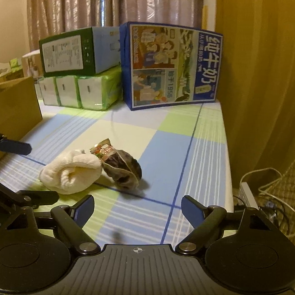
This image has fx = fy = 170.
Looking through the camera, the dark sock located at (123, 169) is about 203mm away.
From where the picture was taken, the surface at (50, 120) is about 398mm away.
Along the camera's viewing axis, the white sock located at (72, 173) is 206mm out.
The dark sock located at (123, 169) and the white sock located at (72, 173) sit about 70mm from each other.
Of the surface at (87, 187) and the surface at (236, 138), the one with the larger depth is the surface at (236, 138).
